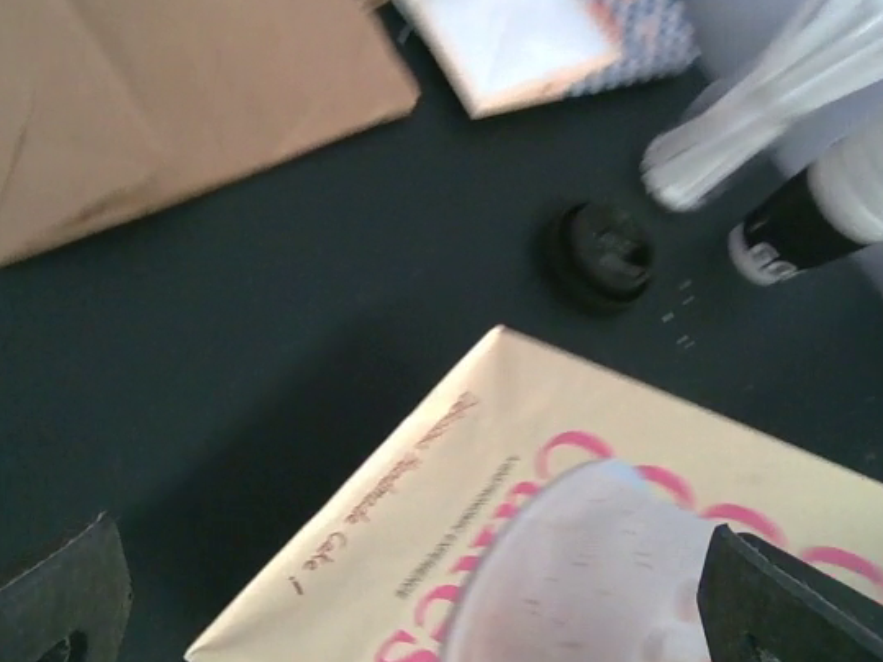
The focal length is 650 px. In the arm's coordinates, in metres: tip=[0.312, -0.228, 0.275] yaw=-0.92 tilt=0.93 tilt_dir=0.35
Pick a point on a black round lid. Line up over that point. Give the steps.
Black round lid: at (600, 251)
Going straight down, the gripper lands at: (254, 603)
Error right in the image ≈ 0.227 m
Error up in the image ≈ 0.241 m
Image right, in the arm's axes = (cos(yaw), sin(yaw)) = (cos(-0.92), sin(-0.92)) = (0.606, -0.796)
Image up, in the arm's axes = (-sin(yaw), cos(yaw)) = (0.796, 0.606)
Move = error right * image right + error up * image up = 0.227 * (0.606, -0.796) + 0.241 * (0.796, 0.606) = (0.329, -0.035) m
Goal = tip + move = (0.312, -0.228) + (0.329, -0.035) = (0.641, -0.263) m
Distance to move = sqrt(0.329^2 + (-0.035)^2) = 0.331 m
Lined up to begin with (within 0.02 m)? 0.331 >= 0.02, so no
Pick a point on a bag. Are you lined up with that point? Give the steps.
Bag: at (76, 87)
Going straight down, the gripper lands at: (254, 603)
Error right in the image ≈ -0.122 m
Error up in the image ≈ 0.269 m
Image right, in the arm's axes = (cos(yaw), sin(yaw)) = (cos(-0.92), sin(-0.92)) = (0.606, -0.796)
Image up, in the arm's axes = (-sin(yaw), cos(yaw)) = (0.796, 0.606)
Move = error right * image right + error up * image up = -0.122 * (0.606, -0.796) + 0.269 * (0.796, 0.606) = (0.140, 0.260) m
Goal = tip + move = (0.312, -0.228) + (0.140, 0.260) = (0.452, 0.032) m
Distance to move = sqrt(0.140^2 + 0.260^2) = 0.295 m
Lined up (within 0.02 m)? 0.295 >= 0.02, so no
